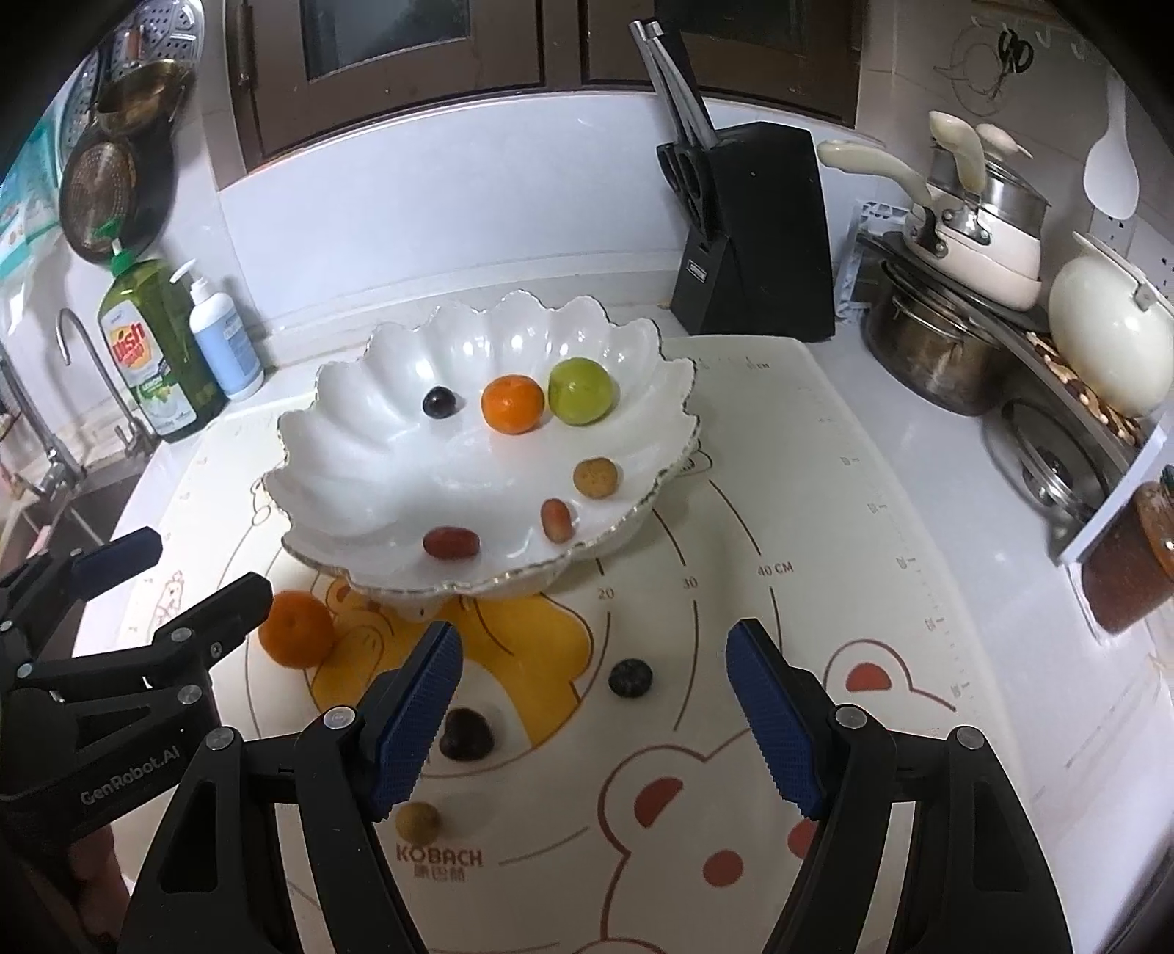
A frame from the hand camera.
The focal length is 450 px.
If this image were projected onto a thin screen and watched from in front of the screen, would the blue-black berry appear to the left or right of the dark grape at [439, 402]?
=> Right.
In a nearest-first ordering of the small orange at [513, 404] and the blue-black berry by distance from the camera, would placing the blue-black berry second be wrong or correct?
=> Wrong.
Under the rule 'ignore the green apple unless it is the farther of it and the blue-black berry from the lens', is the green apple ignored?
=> No.
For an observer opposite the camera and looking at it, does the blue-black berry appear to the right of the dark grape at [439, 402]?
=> No.
